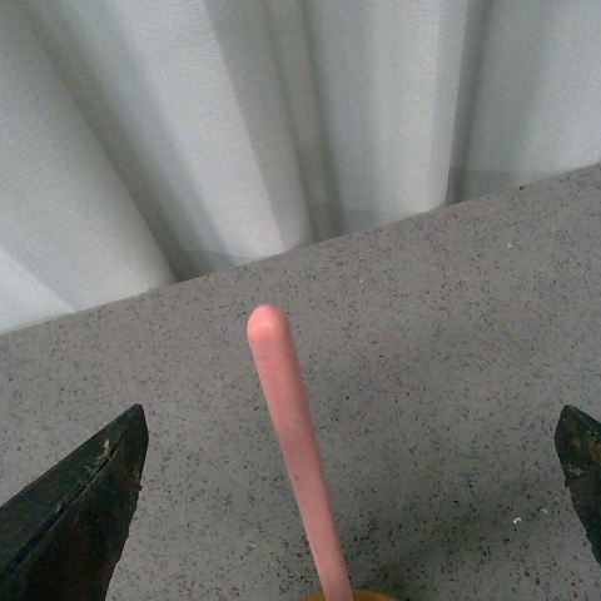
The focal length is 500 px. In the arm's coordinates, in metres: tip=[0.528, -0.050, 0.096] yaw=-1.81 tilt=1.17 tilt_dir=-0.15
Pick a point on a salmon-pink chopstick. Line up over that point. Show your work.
Salmon-pink chopstick: at (297, 452)
Where the gripper would land: (390, 570)
Error right in the image ≈ -0.009 m
Error up in the image ≈ -0.006 m (measured parallel to the ground, though from here the point appears above the landing spot)
Image right, in the arm's axes = (cos(yaw), sin(yaw)) = (cos(-1.81), sin(-1.81)) = (-0.237, -0.972)
Image up, in the arm's axes = (-sin(yaw), cos(yaw)) = (0.972, -0.237)
Move = error right · image right + error up · image up = -0.009 · (-0.237, -0.972) + (-0.006) · (0.972, -0.237) = (-0.004, 0.010) m
Target = tip + move = (0.528, -0.050) + (-0.004, 0.010) = (0.524, -0.040) m
Distance to move = √((-0.004)² + 0.010²) = 0.011 m
Lined up to begin with (within 0.02 m)? 0.011 < 0.02, so yes
